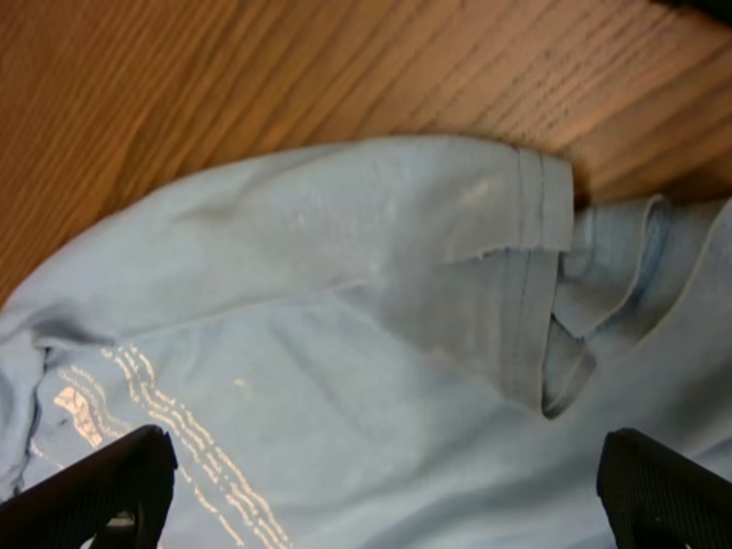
The distance from the camera to the cloth near 388,336 is 18.3cm.
